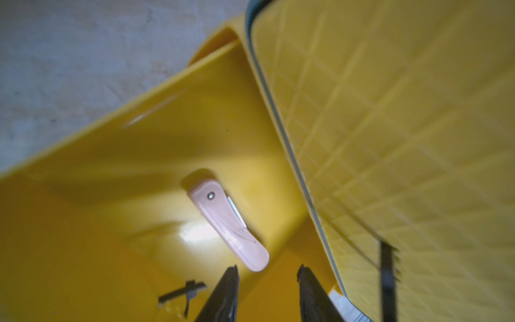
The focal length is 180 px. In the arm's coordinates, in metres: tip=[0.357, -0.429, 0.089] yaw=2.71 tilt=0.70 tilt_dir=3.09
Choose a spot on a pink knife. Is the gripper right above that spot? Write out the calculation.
Pink knife: pixel (228, 225)
Going straight down, the gripper lands at: (220, 228)
Offset right in the picture ≈ 0.007 m
Offset up in the picture ≈ 0.000 m
Picture right, in the arm's axes = (cos(yaw), sin(yaw)) = (cos(2.71), sin(2.71)) = (-0.908, 0.418)
Picture up, in the arm's axes = (-sin(yaw), cos(yaw)) = (-0.418, -0.908)
Move = offset right × picture right + offset up × picture up = 0.007 × (-0.908, 0.418) + 0.000 × (-0.418, -0.908) = (-0.006, 0.003) m
Goal = tip + move = (0.357, -0.429) + (-0.006, 0.003) = (0.351, -0.426) m
Length of the move = √((-0.006)² + 0.003²) = 0.007 m
Lined up (within 0.02 m)? 0.007 < 0.02, so yes
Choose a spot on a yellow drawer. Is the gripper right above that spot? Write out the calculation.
Yellow drawer: pixel (111, 156)
Going straight down, the gripper lands at: (220, 228)
Offset right in the picture ≈ -0.056 m
Offset up in the picture ≈ 0.054 m
Picture right, in the arm's axes = (cos(yaw), sin(yaw)) = (cos(2.71), sin(2.71)) = (-0.908, 0.418)
Picture up, in the arm's axes = (-sin(yaw), cos(yaw)) = (-0.418, -0.908)
Move = offset right × picture right + offset up × picture up = -0.056 × (-0.908, 0.418) + 0.054 × (-0.418, -0.908) = (0.028, -0.072) m
Goal = tip + move = (0.357, -0.429) + (0.028, -0.072) = (0.385, -0.501) m
Length of the move = √(0.028² + (-0.072)²) = 0.077 m
Lined up (within 0.02 m)? 0.077 ≥ 0.02, so no
